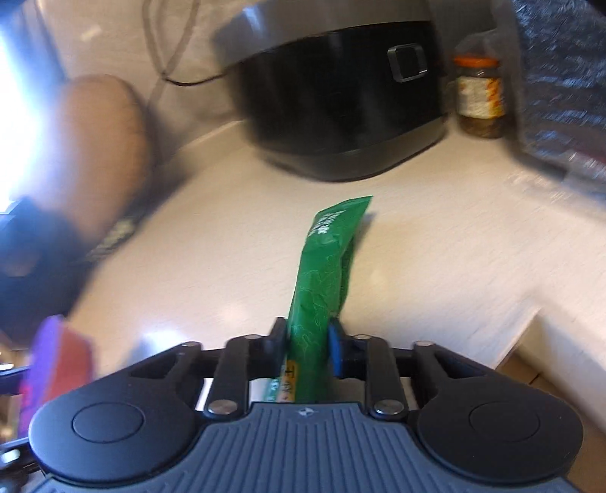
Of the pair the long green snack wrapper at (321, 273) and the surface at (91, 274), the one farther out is the surface at (91, 274).
